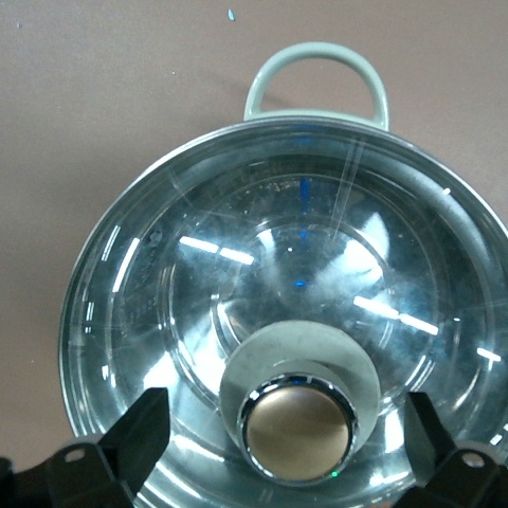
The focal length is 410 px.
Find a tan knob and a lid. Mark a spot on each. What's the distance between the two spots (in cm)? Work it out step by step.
Tan knob: at (296, 431), depth ≈ 14.5 cm
Lid: at (294, 219), depth ≈ 27.9 cm
Difference across the image ≈ 8.8 cm
Depth difference = 27.9 - 14.5 = 13.4 cm
Distance = √(difference across the image² + depth difference²) = √(8.8² + 13.4²) = 16.0 cm
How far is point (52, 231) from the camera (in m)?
0.328
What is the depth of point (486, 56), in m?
0.305
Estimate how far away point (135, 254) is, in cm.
21.5
